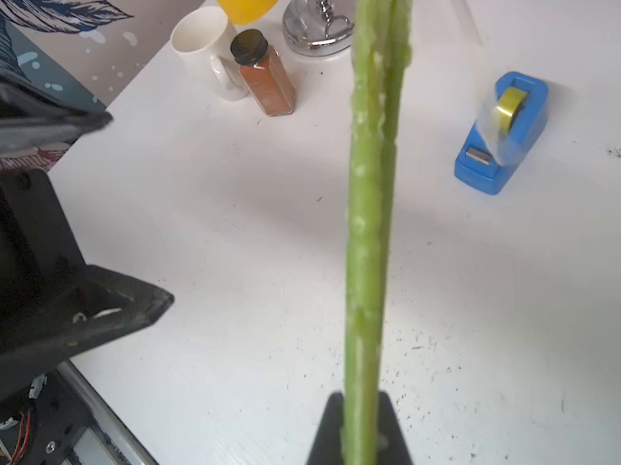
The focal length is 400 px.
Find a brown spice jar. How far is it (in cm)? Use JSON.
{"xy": [260, 65], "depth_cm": 47.3}
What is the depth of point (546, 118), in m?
0.438
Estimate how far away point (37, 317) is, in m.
0.158
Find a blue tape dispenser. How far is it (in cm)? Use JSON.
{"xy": [520, 110], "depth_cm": 40.3}
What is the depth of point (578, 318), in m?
0.346
